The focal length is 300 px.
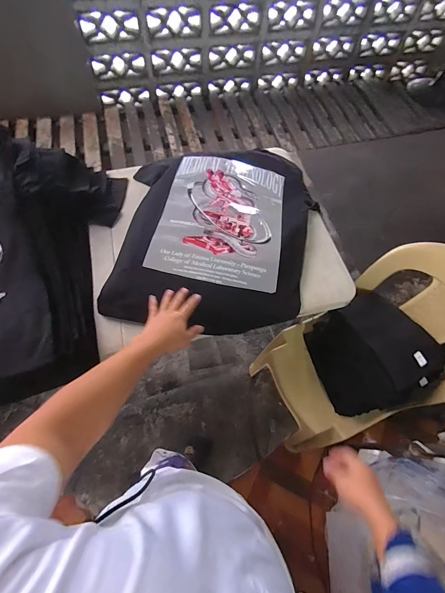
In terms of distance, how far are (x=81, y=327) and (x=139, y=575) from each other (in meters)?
0.56

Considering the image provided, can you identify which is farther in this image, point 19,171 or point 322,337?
point 322,337

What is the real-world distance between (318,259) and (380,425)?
0.97m

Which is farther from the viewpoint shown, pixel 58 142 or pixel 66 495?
pixel 58 142

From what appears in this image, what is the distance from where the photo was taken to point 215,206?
2.804 ft

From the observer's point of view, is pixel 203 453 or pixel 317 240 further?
pixel 203 453

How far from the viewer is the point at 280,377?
1.06 metres

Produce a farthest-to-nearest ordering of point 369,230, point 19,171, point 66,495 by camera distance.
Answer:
point 369,230
point 66,495
point 19,171

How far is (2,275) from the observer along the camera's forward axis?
721 millimetres

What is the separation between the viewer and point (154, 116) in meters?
2.49

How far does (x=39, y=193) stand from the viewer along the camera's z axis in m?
0.74

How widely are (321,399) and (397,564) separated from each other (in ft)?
2.00

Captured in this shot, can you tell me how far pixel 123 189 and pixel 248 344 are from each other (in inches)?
36.82

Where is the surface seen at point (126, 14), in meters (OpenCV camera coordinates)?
(-0.657, -1.933, 2.039)

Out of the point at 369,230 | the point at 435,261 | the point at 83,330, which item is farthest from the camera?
the point at 369,230

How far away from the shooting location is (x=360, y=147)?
2454 millimetres

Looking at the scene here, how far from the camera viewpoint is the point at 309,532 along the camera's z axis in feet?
3.85

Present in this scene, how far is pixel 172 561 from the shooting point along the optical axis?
23.8 cm

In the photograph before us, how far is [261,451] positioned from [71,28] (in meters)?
2.84

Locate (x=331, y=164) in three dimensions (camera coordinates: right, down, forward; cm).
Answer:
(83.3, -100.5, 227.2)

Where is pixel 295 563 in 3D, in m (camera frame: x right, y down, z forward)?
(0.276, 1.012, 1.128)

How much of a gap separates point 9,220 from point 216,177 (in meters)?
0.57

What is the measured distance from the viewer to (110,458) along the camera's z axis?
1.28 m
